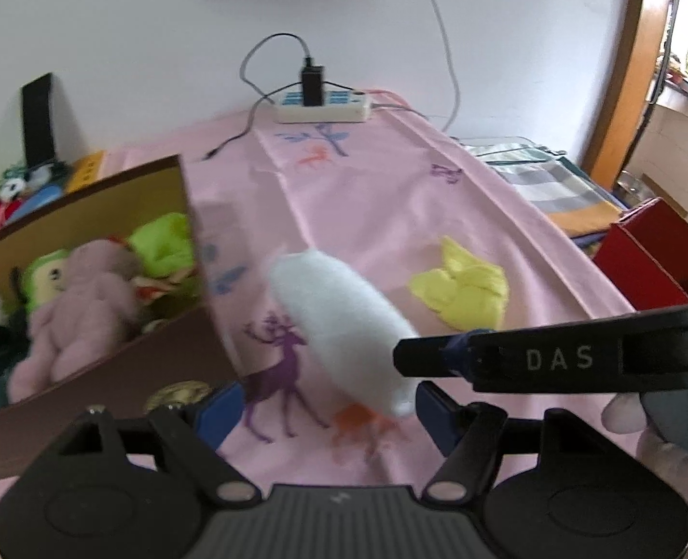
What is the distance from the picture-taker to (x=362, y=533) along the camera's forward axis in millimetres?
46

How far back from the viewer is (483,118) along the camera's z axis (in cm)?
87.9

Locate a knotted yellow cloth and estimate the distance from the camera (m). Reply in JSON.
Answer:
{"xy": [467, 287], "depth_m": 0.289}

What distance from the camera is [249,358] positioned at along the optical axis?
0.918 ft

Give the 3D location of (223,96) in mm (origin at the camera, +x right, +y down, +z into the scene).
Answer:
(-230, -353, 598)

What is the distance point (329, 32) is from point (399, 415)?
0.681m

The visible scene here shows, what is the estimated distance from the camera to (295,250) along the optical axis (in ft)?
1.189

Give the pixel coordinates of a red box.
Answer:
[655, 258]

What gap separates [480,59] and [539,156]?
296 mm

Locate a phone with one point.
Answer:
(37, 118)

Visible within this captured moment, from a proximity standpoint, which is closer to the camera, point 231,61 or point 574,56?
point 231,61

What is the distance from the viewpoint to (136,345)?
0.158m

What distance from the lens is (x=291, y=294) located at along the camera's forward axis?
258 mm

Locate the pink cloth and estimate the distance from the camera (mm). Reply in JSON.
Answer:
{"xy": [380, 205], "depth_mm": 422}

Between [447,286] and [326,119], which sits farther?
[326,119]

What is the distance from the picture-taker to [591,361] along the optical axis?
0.072 meters

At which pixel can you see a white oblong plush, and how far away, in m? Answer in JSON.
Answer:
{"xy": [341, 336], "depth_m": 0.241}

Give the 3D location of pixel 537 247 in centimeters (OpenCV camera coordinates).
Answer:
(22.4, -3.9, 37.3)

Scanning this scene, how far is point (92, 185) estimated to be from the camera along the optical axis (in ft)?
0.896

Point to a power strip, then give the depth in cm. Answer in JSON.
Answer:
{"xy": [323, 111], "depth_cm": 58.0}

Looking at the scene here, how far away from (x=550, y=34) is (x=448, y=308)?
99.8 cm

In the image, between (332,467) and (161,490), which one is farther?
(332,467)

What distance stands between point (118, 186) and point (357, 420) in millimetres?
298
